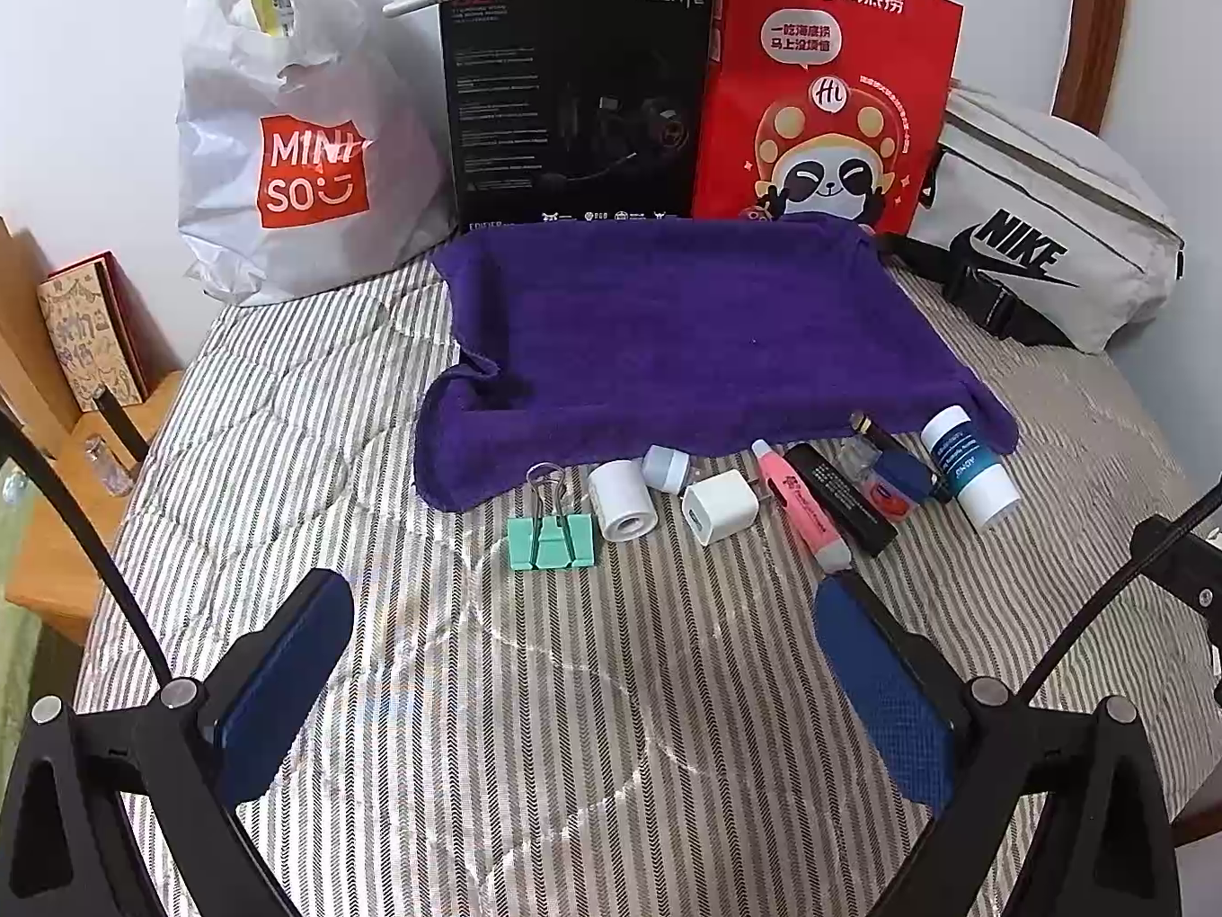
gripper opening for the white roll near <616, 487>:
28 millimeters
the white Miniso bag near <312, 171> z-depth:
326 millimeters
